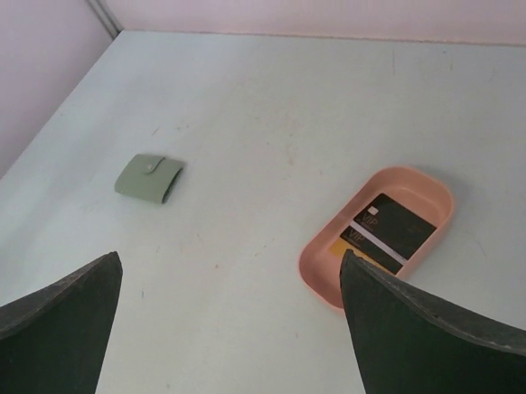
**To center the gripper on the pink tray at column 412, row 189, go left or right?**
right

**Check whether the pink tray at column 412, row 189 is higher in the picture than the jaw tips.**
yes

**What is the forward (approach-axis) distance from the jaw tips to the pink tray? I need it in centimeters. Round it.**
24 cm

